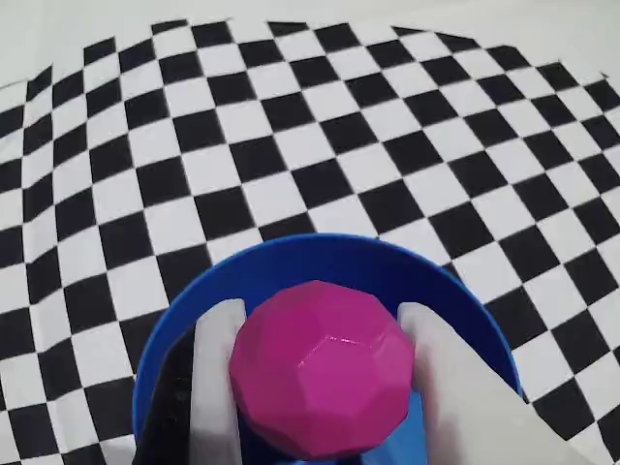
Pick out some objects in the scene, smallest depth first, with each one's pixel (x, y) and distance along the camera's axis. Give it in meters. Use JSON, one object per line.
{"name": "blue bowl", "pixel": [395, 275], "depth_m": 0.156}
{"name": "black and white checkered cloth", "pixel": [133, 165], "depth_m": 0.201}

